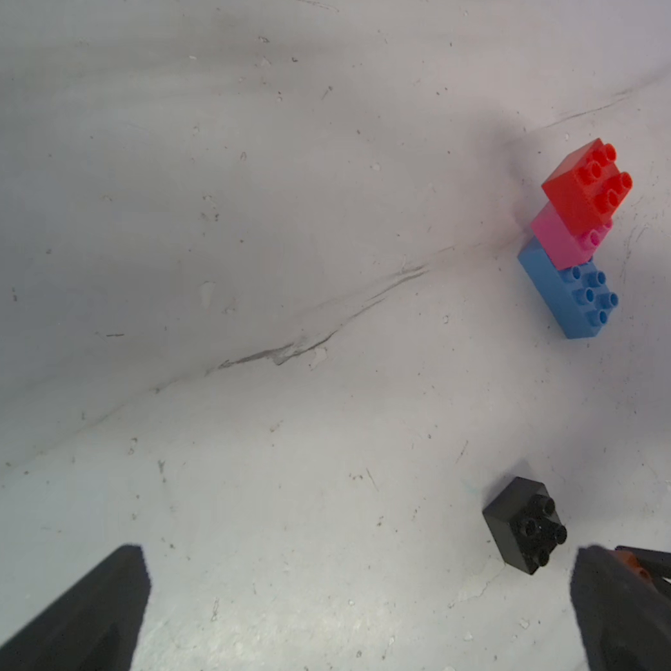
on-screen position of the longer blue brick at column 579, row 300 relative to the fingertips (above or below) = above
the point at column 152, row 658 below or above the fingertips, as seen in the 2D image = below
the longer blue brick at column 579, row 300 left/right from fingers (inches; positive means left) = -5.0
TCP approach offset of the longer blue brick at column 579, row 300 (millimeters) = 174
